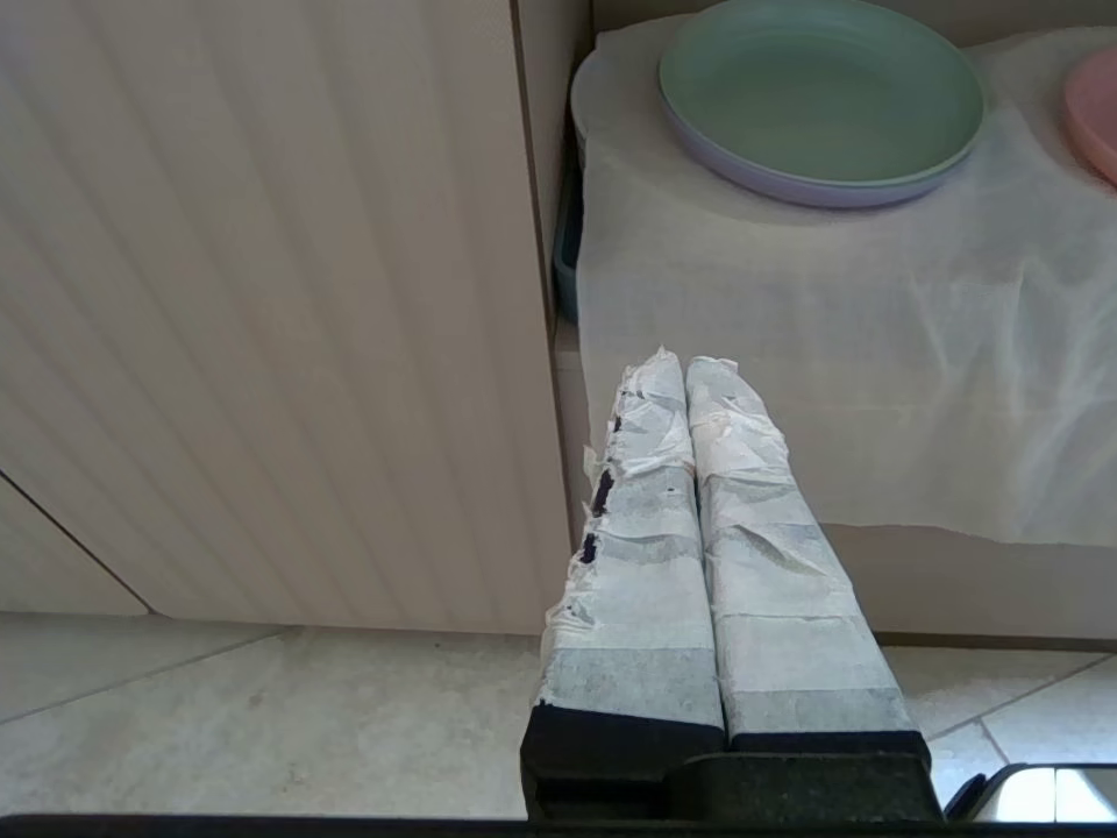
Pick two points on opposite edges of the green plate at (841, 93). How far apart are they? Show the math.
Physical size ≈ 19.9 cm
Opposite edges: (663, 93), (982, 93)
Size in the image = 982 − 663 = 319 px
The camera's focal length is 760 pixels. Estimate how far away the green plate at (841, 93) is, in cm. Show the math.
Distance from the camera = focal length × physical size ÷ size in the image = 760 × 19.9 ÷ 319 = 47.4 cm
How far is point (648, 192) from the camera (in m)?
0.422
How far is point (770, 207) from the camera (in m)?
0.421
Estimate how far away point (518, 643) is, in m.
0.765
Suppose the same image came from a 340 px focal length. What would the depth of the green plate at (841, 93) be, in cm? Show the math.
Distance from the camera = focal length × physical size ÷ size in the image = 340 × 19.9 ÷ 319 = 21.2 cm
